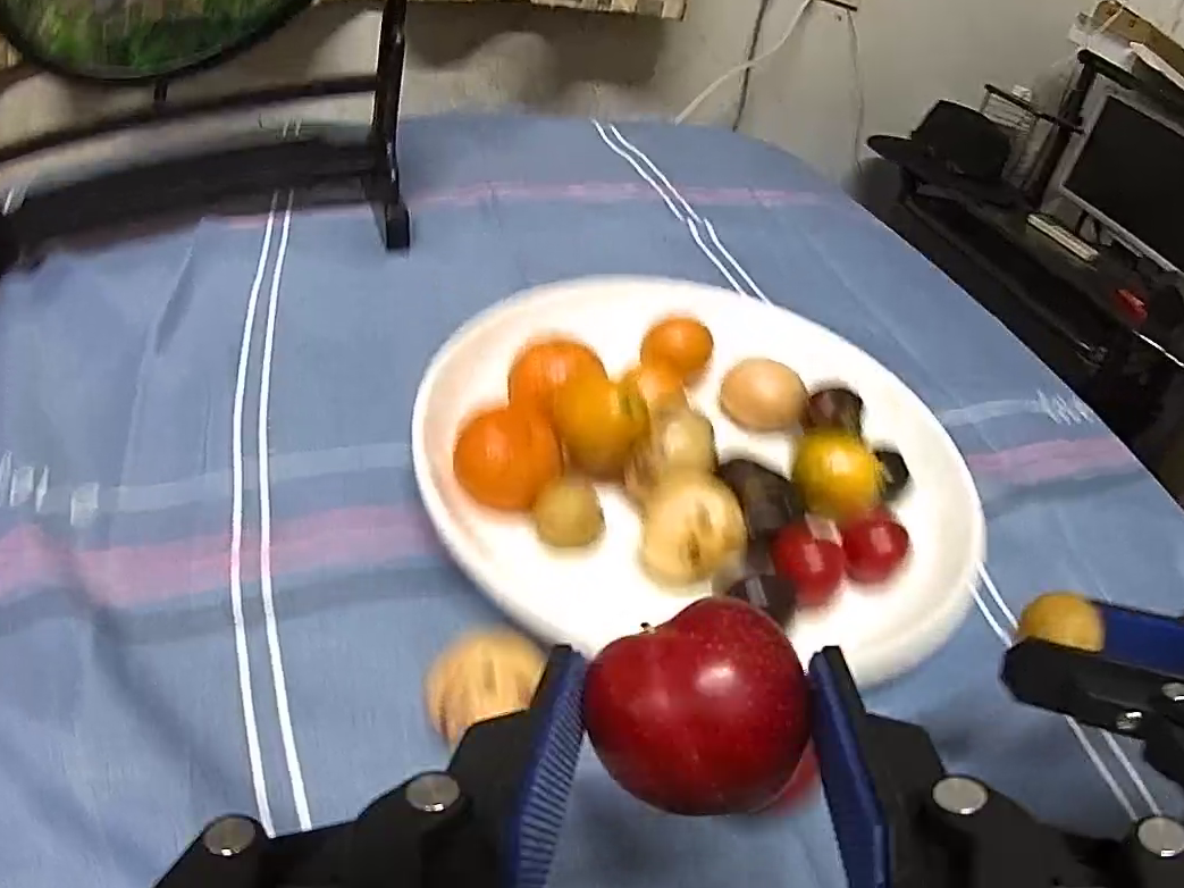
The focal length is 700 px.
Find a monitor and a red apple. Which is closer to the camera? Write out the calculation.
Monitor: pixel (1132, 169), depth ≈ 116.2 cm
Red apple: pixel (696, 708), depth ≈ 10.2 cm
Comparison: 10.2 < 116.2
Answer: red apple
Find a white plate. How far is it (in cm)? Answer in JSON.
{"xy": [609, 579], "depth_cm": 26.5}
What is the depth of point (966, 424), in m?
0.40
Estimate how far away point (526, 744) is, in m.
0.09
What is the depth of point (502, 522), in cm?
26.5
